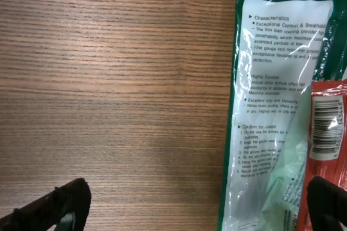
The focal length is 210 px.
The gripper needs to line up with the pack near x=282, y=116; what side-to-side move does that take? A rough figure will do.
In the left-right direction, the pack near x=282, y=116 is displaced from the claw by 6 centimeters to the right.
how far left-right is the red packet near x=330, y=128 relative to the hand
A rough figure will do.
The sideways correction needed to align the end effector with the red packet near x=330, y=128 is 6 centimeters to the right.
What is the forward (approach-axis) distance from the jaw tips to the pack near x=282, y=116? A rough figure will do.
The approach depth from the fingertips to the pack near x=282, y=116 is about 5 centimeters.
